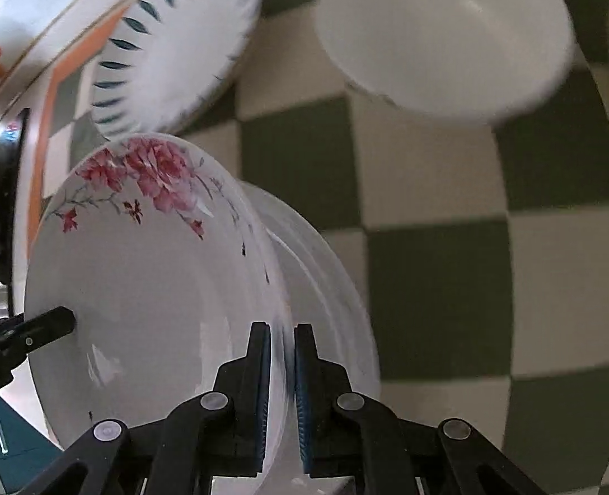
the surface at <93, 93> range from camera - 10.4in
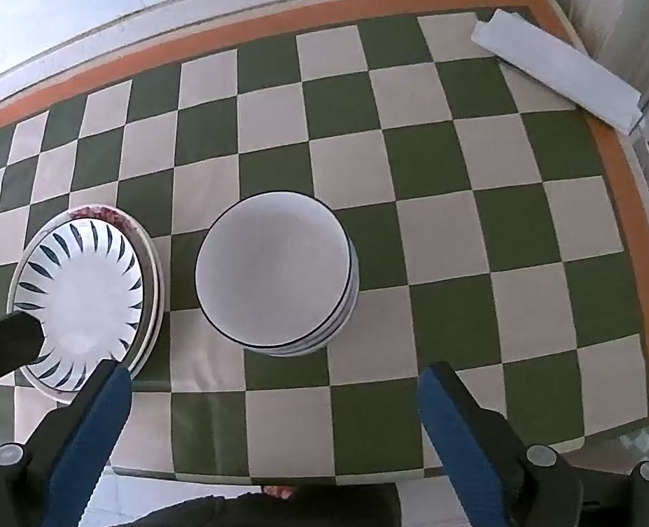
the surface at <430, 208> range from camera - 15.6in
